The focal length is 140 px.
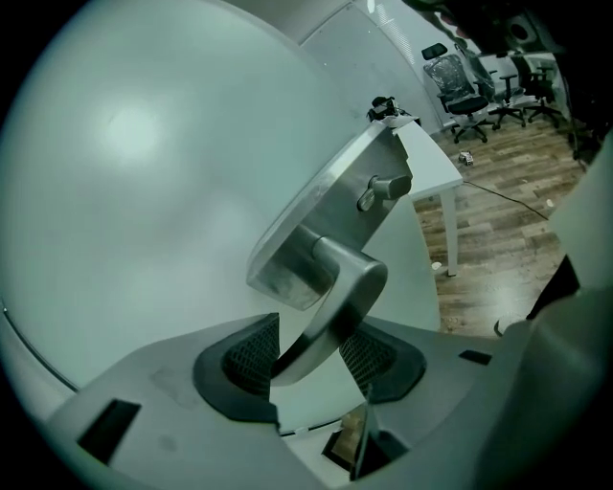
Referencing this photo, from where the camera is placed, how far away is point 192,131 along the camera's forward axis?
396 millimetres

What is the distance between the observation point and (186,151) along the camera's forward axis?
0.39 metres

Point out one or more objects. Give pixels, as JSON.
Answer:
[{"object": "lever", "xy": [336, 288]}]
